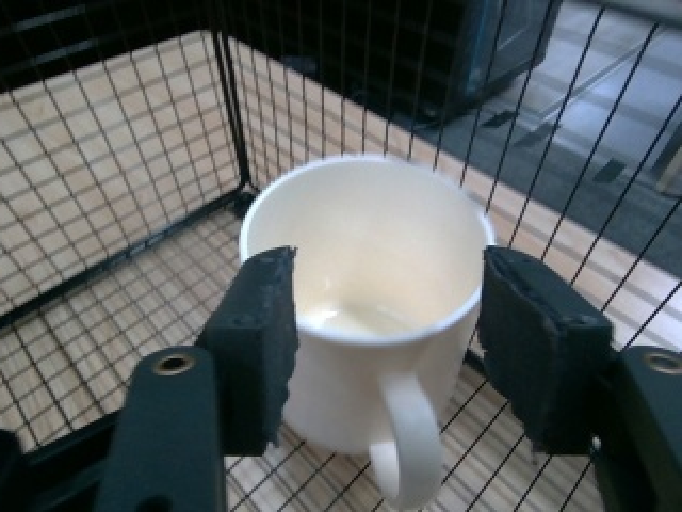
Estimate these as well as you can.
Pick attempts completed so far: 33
- Could you work out the distance between the empty mug at column 369, row 244 and the handle at column 408, row 442?
- 9.6cm
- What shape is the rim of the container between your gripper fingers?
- Round
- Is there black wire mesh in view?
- Yes, there is.
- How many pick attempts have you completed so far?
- I have completed 33 pick attempts so far.
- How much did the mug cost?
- I can't tell the mug's price from a photo.
